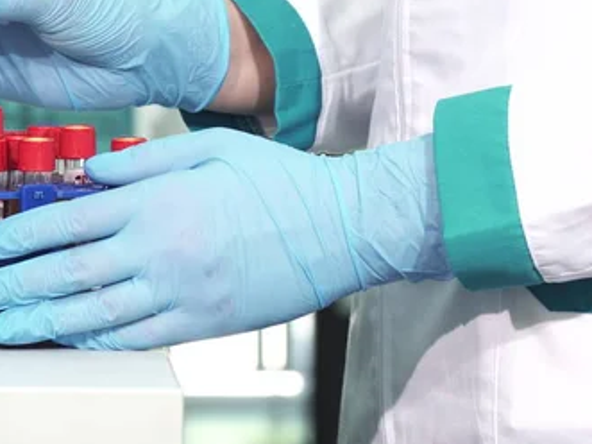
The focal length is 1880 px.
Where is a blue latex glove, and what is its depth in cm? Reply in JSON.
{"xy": [211, 240], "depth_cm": 89.5}
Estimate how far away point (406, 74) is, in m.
0.978
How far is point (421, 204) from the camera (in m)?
0.911
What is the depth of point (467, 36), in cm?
94.8
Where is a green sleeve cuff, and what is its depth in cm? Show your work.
Location: (480, 192)
Endpoints: (465, 95), (494, 287)
Size in pixels = sqrt((494 - 465)**2 + (287 - 95)**2) = 194 px
Actual size ~ 9.0 cm
Depth = focal length * actual size / size in pixels = 1880 * 9.0 / 194 = 87.2 cm
